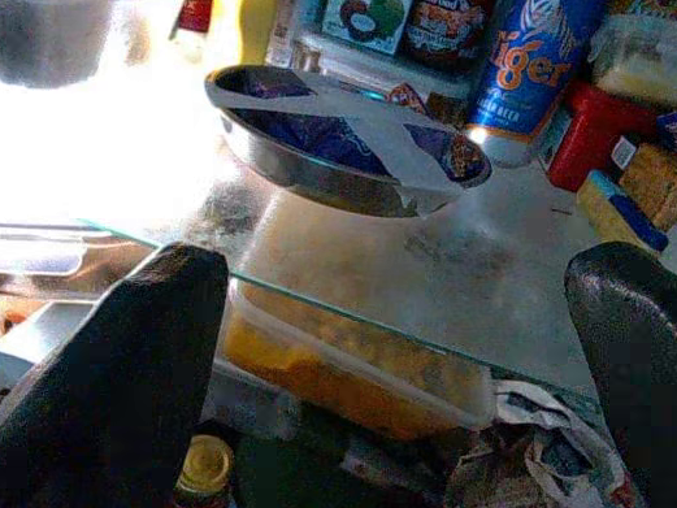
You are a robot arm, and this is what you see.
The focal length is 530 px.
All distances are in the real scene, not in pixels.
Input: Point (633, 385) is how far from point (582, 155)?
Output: About 341 millimetres
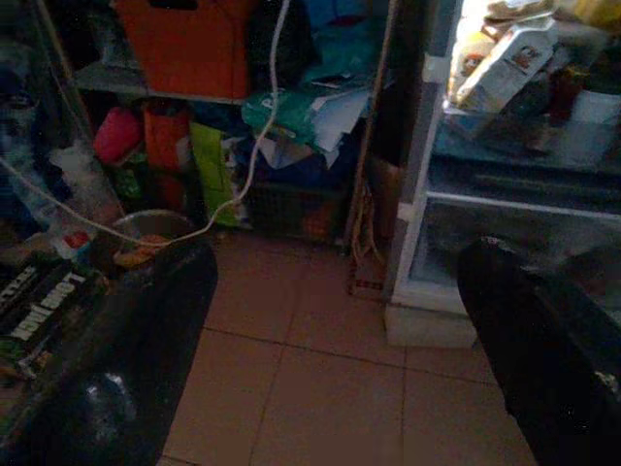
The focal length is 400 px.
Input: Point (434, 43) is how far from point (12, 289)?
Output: About 920 millimetres
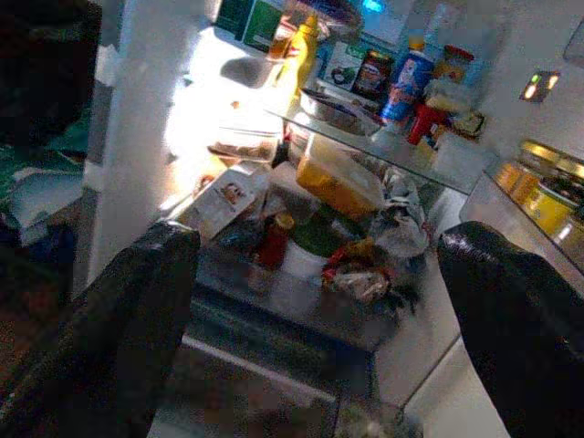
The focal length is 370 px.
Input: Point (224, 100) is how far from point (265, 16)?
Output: About 142 millimetres
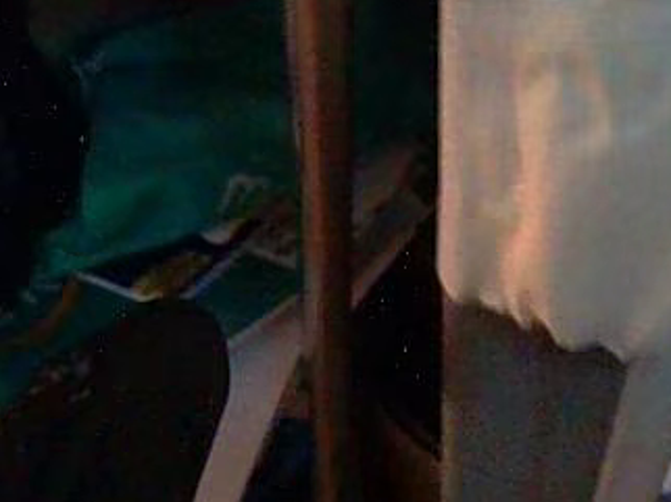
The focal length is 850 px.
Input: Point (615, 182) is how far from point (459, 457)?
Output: About 55 millimetres
